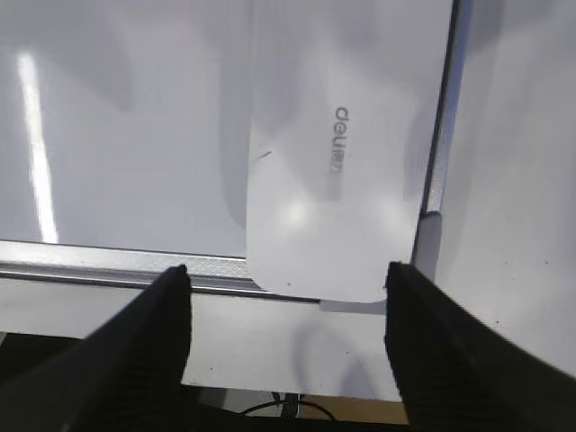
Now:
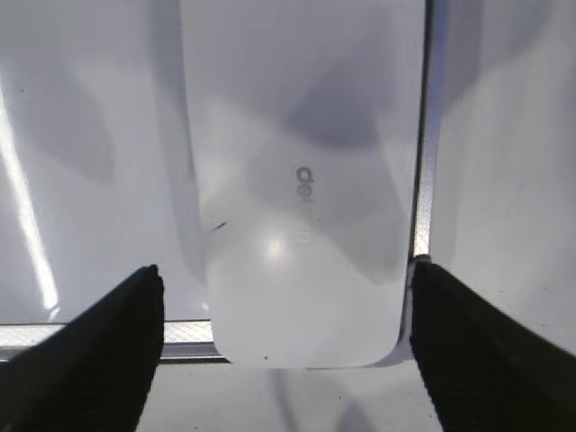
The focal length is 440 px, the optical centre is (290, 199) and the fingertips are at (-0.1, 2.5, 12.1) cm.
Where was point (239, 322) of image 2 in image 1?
[272, 249]
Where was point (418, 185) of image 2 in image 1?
[436, 142]
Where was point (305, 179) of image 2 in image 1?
[342, 118]
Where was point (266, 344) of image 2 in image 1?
[293, 273]
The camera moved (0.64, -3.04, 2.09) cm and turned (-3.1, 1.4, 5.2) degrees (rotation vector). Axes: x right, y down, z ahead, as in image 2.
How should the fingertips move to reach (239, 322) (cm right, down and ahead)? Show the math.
Same point in image 1: (272, 249)
Lens distortion: small
With the camera's turn undone = (272, 249) rotated by (3.1, -1.4, -5.2) degrees = (265, 227)
Parallax in y = 227 - 322 = -95 px
Pixels from centre = 227 - 199 = 28 px
Depth = (focal length * move down - pixels from centre * move ahead) / parallax = (440 * (-3.04) - 28 * 2.09) / (-95) = (-1337.6 - 58.52) / (-95) = -1396.12 / (-95) = 14.7 cm
Right of the camera = (x - centre x) * depth / focal length = (239 - 290) * 14.7 / 440 = -1.7 cm
Down from the camera = (y - centre y) * depth / focal length = (322 - 199) * 14.7 / 440 = 4.1 cm
Offset = (right, down, depth) - fingertips = (-1.7, 4.1, 14.7) - (-0.1, 2.5, 12.1) = (-1.6, 1.6, 2.6) cm
Would closing now pinch that exact spot? no
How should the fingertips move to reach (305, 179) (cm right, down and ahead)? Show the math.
Same point in image 1: (342, 118)
Lens distortion: small
With the camera's turn undone = (342, 118) rotated by (3.1, -1.4, -5.2) degrees = (323, 89)
Parallax in y = 89 - 179 = -90 px
Pixels from centre = 89 - 199 = -110 px
Depth = (focal length * move down - pixels from centre * move ahead) / parallax = (440 * (-3.04) - (-110) * 2.09) / (-90) = (-1337.6 - (-229.9)) / (-90) = -1107.7 / (-90) = 12.3 cm
Right of the camera = (x - centre x) * depth / focal length = (305 - 290) * 12.3 / 440 = 0.4 cm
Down from the camera = (y - centre y) * depth / focal length = (179 - 199) * 12.3 / 440 = -0.6 cm
Offset = (right, down, depth) - fingertips = (0.4, -0.6, 12.3) - (-0.1, 2.5, 12.1) = (0.5, -3.1, 0.2) cm
Would closing now pinch that exact spot? no
